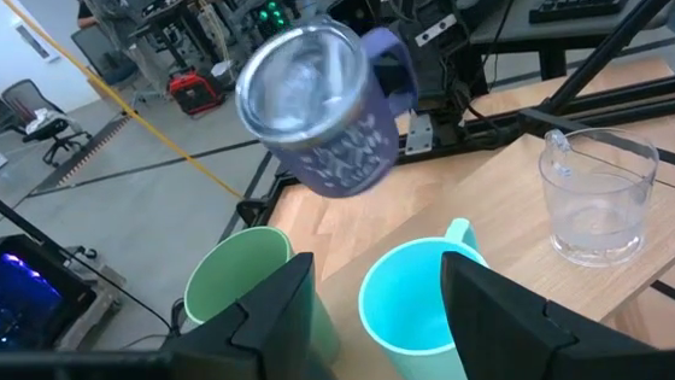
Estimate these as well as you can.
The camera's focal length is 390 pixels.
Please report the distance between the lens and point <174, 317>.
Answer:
205 cm
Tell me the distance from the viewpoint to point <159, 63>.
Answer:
508 cm
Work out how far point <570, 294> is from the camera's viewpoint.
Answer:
29 cm
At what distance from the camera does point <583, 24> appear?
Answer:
74 cm
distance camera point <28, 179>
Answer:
517 cm
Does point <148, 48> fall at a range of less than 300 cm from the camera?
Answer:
no
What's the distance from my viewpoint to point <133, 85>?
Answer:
558 cm
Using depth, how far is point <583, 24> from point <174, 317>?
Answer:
212 cm
